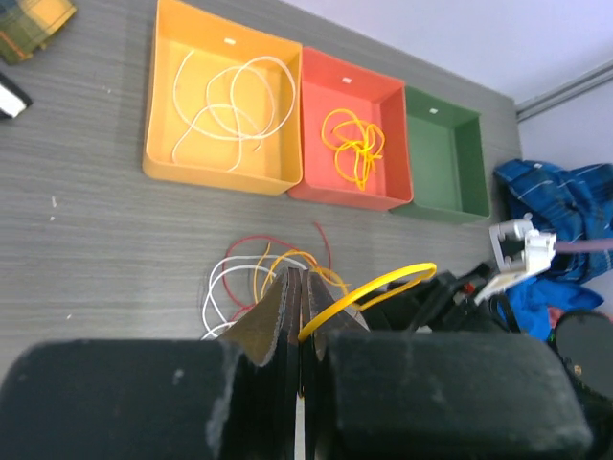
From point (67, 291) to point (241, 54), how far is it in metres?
0.364

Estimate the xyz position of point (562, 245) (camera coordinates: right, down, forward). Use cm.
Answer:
(41.9, 2.3, 61.0)

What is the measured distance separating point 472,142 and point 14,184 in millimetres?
685

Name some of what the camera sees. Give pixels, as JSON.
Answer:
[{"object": "yellow cable", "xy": [369, 286]}]

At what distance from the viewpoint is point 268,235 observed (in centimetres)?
49.7

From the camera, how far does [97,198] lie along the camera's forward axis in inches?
15.98

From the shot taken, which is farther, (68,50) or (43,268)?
(68,50)

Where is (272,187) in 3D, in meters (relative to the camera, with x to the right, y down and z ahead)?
(-0.044, -0.056, 0.472)

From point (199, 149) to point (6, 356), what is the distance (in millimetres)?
290

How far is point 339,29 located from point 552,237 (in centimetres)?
50.6

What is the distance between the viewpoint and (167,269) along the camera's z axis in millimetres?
426

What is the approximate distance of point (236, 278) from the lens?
1.520 feet

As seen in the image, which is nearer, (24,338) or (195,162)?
(24,338)

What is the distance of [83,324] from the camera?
377mm

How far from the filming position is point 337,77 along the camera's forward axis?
56.3 centimetres

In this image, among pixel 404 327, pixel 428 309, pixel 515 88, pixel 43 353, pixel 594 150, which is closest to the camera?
pixel 43 353

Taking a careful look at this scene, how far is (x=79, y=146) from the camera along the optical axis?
407 mm

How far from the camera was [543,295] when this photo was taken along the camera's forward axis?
67.5 centimetres
